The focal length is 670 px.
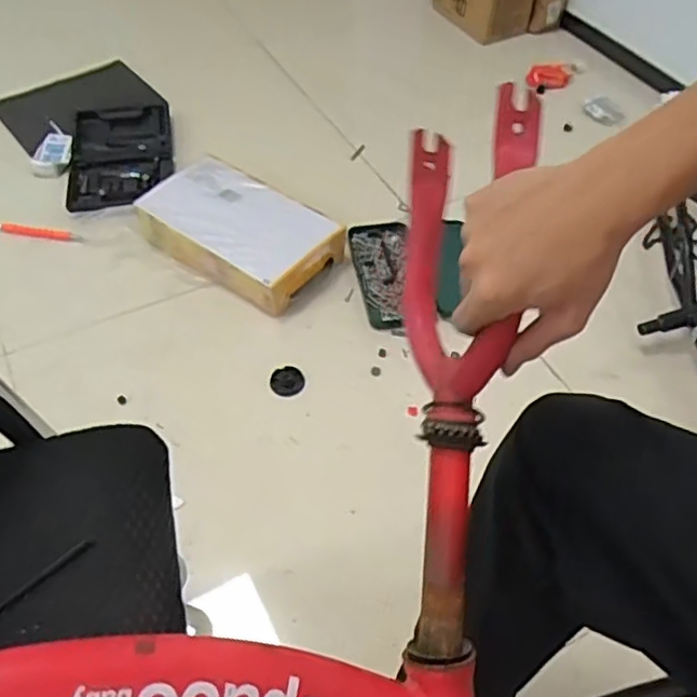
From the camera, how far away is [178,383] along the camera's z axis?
1.079m

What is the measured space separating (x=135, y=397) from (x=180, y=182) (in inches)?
16.82

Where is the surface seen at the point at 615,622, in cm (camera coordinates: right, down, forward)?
(19.0, 19.4, 47.4)

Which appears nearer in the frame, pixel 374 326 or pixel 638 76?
pixel 374 326

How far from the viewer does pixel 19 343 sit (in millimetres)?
1110

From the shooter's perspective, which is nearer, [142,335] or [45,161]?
[142,335]

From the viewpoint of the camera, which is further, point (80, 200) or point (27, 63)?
point (27, 63)

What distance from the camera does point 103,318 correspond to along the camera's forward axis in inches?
45.44

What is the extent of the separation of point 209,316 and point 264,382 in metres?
0.168

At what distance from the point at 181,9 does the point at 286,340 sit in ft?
4.130

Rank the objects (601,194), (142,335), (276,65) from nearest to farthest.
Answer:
(601,194)
(142,335)
(276,65)

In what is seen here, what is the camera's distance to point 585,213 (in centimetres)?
36.5

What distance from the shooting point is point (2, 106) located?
151.9 centimetres

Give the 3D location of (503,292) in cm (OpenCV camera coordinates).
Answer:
(8.8, -3.1, 37.7)

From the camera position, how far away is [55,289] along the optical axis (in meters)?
1.189

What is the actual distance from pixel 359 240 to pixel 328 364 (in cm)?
29.3

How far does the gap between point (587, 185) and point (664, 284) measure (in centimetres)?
89.7

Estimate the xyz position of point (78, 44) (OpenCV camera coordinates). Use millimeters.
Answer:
(-858, -964, 2115)

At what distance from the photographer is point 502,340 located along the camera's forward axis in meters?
0.425

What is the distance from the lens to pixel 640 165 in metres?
0.358

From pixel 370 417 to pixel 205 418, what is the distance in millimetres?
259

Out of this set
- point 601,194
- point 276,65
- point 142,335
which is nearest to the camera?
point 601,194

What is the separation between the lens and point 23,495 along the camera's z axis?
0.471 meters
